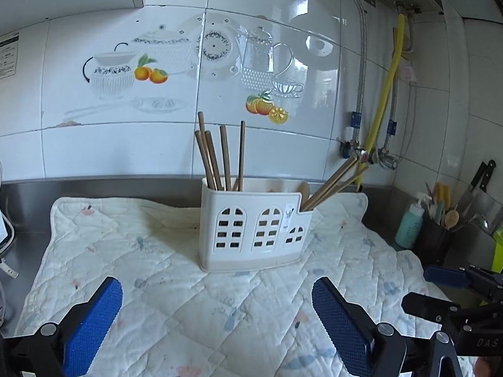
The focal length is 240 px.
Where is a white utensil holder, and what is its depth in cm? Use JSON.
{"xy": [256, 228], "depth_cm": 36.3}
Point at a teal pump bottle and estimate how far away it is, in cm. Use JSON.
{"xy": [411, 221], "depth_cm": 48.4}
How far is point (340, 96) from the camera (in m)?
0.47
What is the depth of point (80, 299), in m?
0.28
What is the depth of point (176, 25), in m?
0.34
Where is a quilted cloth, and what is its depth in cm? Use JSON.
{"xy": [211, 366], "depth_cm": 22.5}
